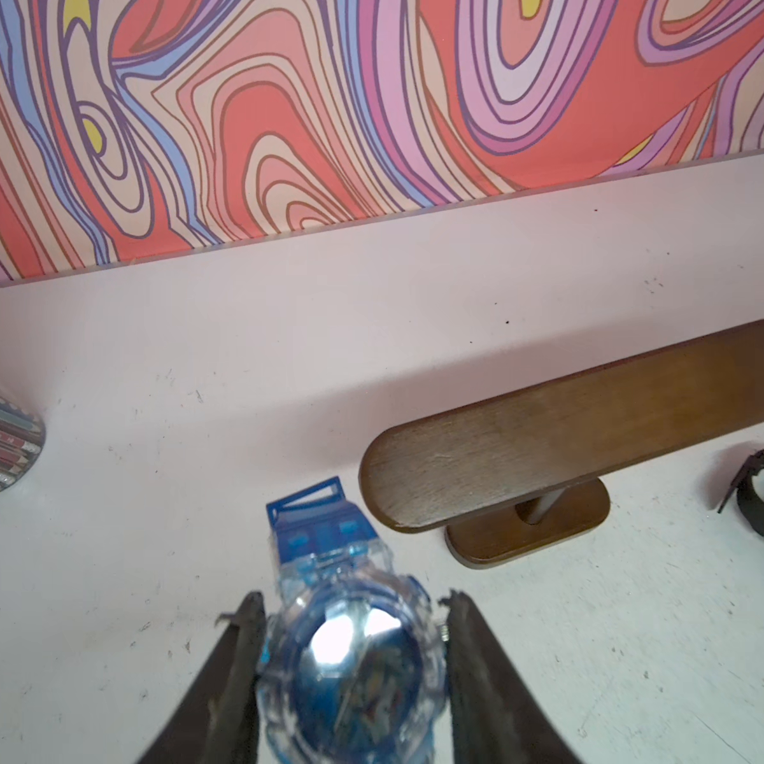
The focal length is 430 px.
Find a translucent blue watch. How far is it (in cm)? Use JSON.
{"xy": [354, 654], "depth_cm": 8.0}
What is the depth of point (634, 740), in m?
0.254
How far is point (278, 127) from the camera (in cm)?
49.1
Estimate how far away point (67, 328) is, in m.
0.477
